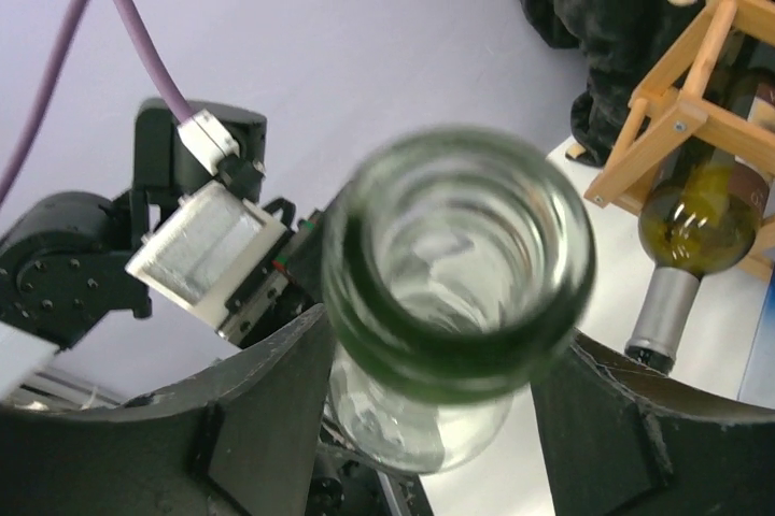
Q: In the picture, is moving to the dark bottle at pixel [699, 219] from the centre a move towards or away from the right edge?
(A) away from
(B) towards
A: B
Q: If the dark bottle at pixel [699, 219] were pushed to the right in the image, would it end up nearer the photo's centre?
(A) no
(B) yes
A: A
